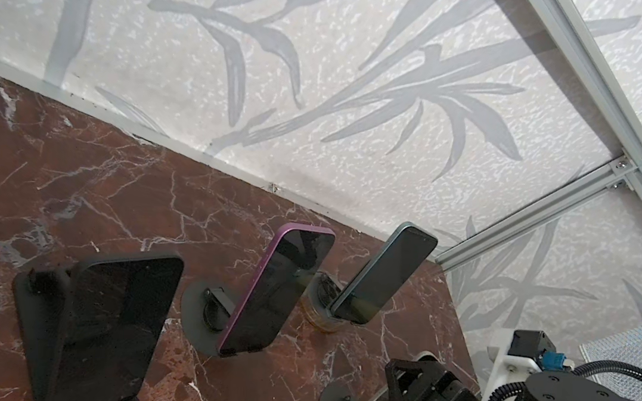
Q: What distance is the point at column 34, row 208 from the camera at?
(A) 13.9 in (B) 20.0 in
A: A
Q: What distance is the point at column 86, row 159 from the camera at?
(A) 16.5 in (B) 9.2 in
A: A
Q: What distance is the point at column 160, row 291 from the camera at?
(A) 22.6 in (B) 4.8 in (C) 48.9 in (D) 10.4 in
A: D
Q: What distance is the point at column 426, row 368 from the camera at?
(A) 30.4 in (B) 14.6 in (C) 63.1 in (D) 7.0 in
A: B
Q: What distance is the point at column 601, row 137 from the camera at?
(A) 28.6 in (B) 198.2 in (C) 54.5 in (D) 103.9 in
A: A
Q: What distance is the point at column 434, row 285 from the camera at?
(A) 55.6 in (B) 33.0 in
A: B
